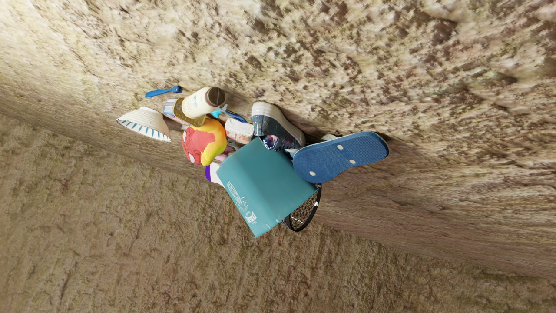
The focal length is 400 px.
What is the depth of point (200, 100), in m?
0.870
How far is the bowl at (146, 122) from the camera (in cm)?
126.2
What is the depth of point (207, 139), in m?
1.135
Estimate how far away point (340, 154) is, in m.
0.913
